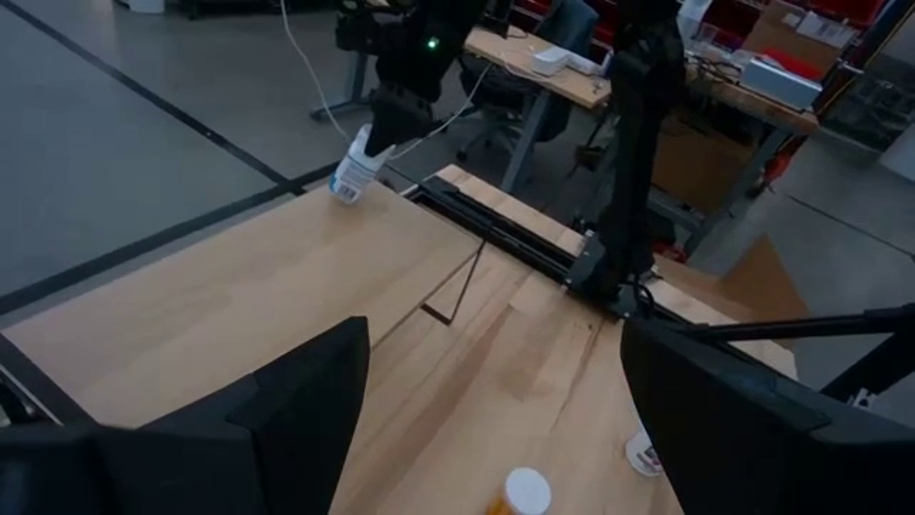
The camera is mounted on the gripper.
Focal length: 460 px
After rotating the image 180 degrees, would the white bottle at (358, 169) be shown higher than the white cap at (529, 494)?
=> no
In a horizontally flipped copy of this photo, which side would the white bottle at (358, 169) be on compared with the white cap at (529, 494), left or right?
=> right
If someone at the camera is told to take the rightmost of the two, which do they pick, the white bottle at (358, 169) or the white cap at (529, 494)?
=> the white cap
